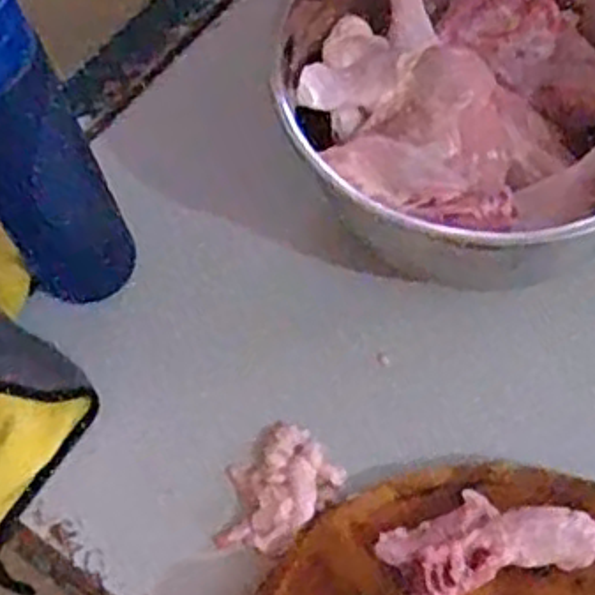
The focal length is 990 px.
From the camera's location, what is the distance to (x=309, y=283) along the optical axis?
66.1 cm

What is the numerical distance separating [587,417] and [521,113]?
0.646ft

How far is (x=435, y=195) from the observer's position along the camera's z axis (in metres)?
0.575

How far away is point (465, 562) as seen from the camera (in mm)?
527

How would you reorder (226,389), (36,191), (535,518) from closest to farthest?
(535,518) < (36,191) < (226,389)

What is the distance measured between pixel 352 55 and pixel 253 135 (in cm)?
10.4

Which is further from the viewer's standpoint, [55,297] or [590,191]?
[55,297]

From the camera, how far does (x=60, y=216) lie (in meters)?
0.606

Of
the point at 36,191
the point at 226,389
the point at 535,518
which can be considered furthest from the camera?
the point at 226,389

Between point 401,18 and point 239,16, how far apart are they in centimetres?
16.5

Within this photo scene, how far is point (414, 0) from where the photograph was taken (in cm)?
62.4

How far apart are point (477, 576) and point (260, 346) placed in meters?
0.213

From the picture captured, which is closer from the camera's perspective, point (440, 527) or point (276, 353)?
point (440, 527)

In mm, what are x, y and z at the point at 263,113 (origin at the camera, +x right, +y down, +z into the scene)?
(-22, -126, 699)

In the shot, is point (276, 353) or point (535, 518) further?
point (276, 353)

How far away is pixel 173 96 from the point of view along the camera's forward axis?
2.396 ft

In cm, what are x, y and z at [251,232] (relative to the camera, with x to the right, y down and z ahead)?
(-3.0, -4.4, 67.7)

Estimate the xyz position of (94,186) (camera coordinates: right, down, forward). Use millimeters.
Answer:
(-118, -64, 595)

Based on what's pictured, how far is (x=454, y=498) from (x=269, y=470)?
11.3 cm

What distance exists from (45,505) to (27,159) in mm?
209

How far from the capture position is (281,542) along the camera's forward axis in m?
0.573

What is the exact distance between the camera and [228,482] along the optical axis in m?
0.606

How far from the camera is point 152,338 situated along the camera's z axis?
0.657 meters
